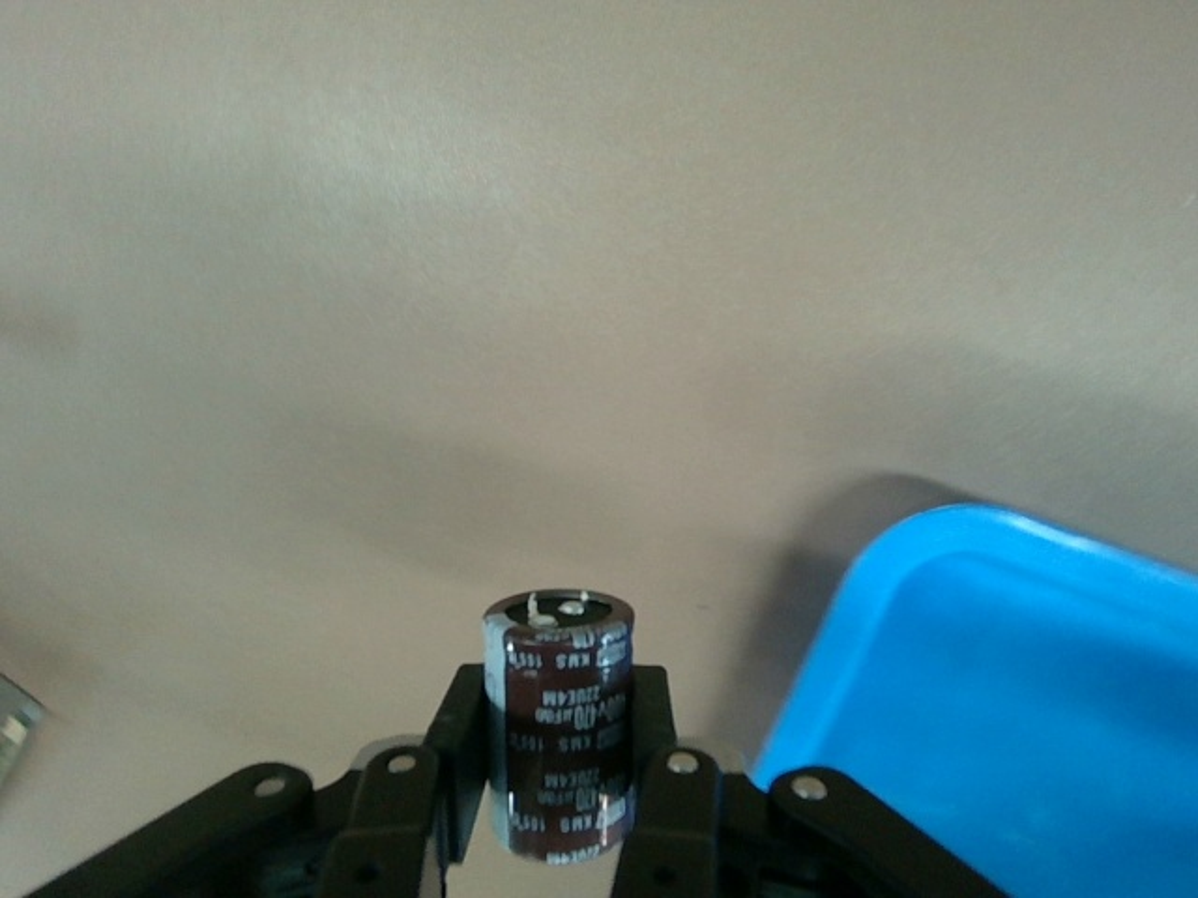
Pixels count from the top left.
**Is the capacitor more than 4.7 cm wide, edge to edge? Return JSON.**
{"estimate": false}

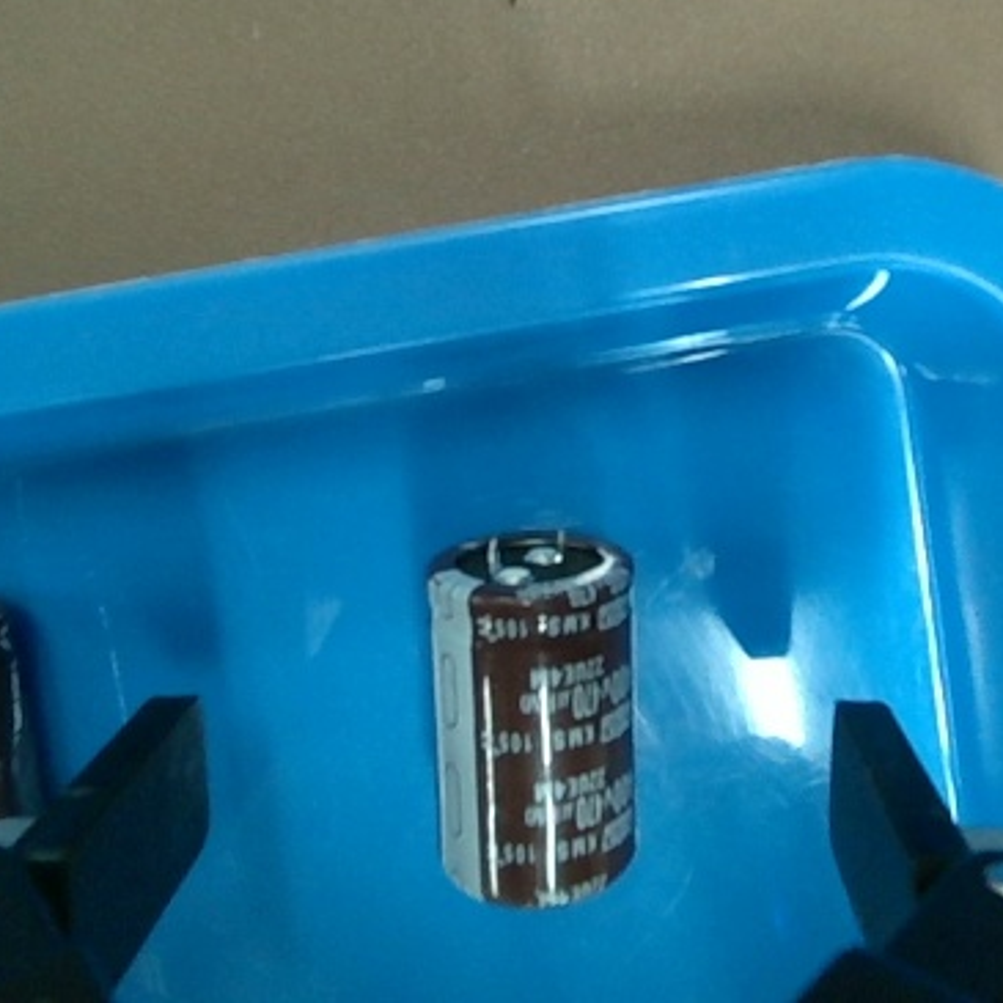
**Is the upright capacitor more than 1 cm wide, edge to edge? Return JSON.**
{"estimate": true}

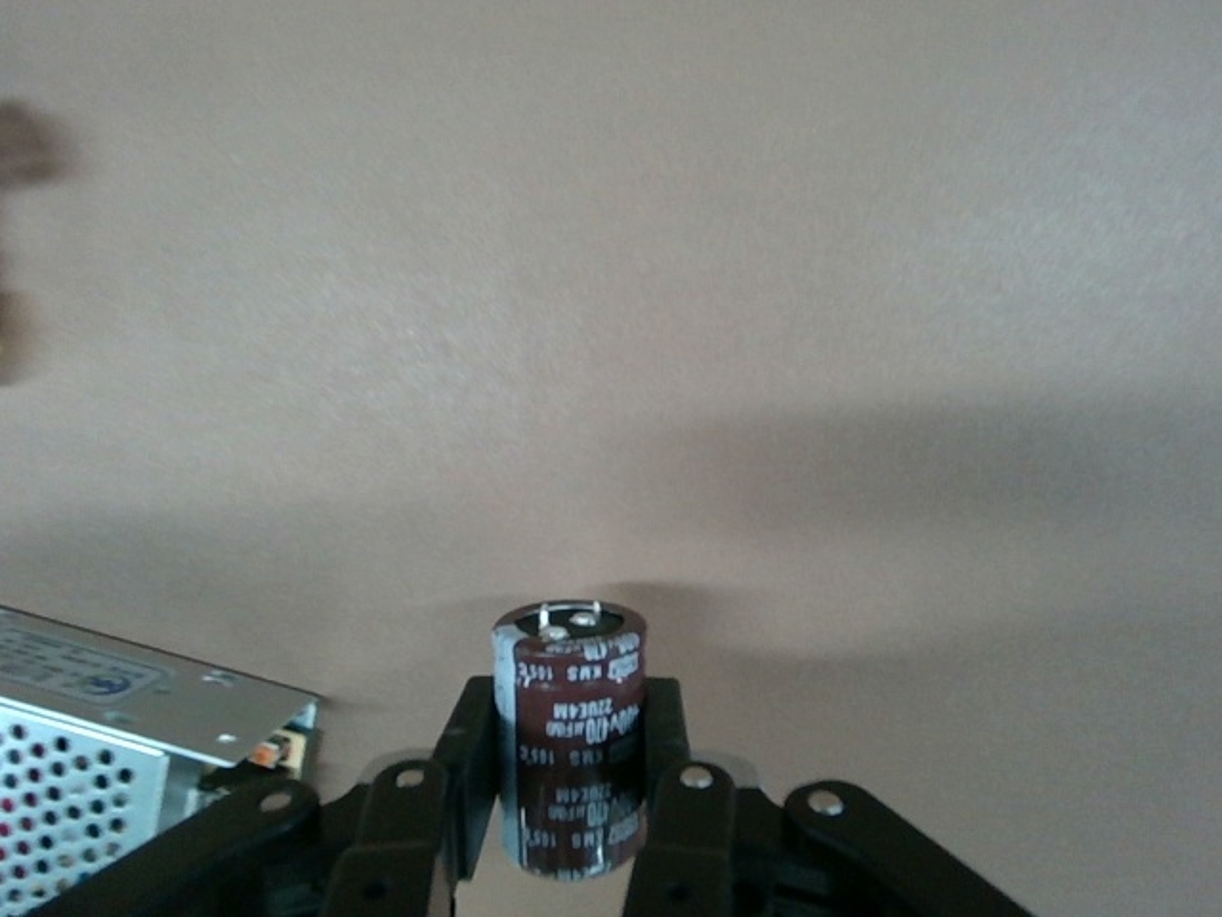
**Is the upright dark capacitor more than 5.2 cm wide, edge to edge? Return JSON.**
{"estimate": false}

